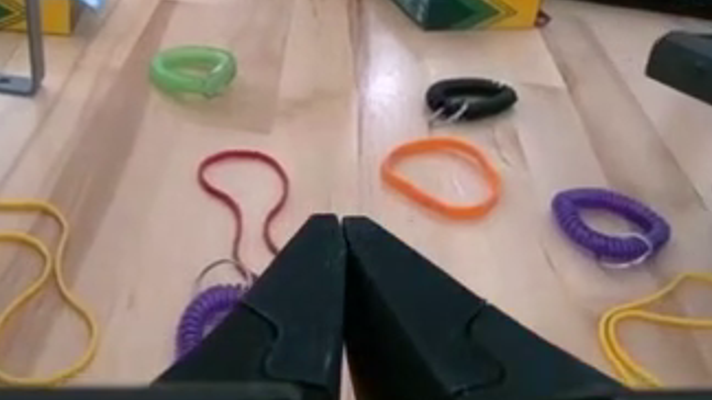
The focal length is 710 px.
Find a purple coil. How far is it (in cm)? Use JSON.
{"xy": [620, 251], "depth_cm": 32.2}
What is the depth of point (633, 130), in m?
0.42
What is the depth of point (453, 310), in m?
0.07
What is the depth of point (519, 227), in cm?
33.6
